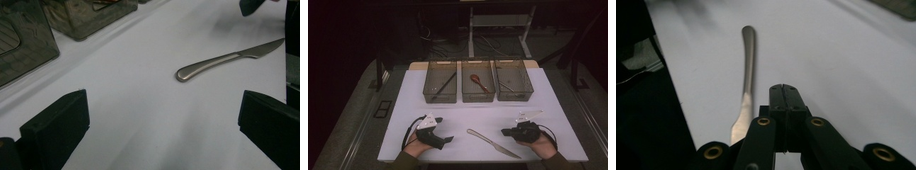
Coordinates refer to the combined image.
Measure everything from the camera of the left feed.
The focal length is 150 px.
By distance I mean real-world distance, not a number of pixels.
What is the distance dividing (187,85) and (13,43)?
18.3 cm

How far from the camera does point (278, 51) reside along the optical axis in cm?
24.5

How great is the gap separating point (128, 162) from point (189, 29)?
23.3 centimetres

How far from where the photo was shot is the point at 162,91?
173 millimetres

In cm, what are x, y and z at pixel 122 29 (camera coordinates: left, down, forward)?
(4.5, -9.1, 25.0)

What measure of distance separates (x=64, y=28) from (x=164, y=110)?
18.0 centimetres

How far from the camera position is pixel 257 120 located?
73 millimetres

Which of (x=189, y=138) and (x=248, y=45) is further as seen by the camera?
(x=248, y=45)

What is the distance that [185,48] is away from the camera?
231 millimetres

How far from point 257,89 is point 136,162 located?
0.168 m

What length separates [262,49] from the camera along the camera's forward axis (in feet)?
0.787

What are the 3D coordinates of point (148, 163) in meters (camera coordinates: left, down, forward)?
(0.002, 0.063, 0.124)

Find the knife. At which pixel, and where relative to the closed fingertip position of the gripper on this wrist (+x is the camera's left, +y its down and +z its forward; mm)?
[226, 61], offset (-97, -41, 101)

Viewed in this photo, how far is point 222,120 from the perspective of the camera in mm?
156

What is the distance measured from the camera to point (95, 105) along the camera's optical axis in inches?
6.05

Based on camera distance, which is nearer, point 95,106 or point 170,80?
point 95,106

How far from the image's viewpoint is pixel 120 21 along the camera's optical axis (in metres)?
0.265
